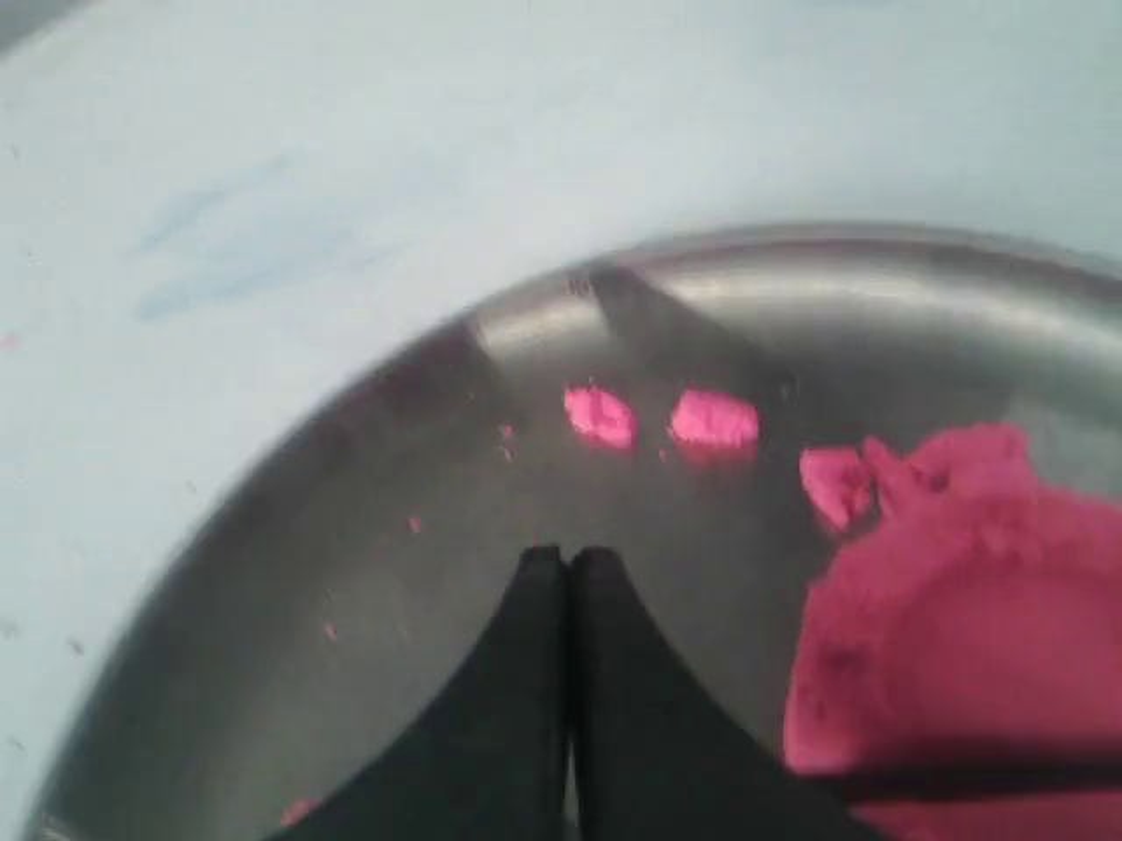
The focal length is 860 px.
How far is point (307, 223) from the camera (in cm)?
24.0
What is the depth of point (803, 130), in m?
0.233
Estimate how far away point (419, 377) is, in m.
0.169
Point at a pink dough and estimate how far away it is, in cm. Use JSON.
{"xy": [602, 419], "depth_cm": 16.5}
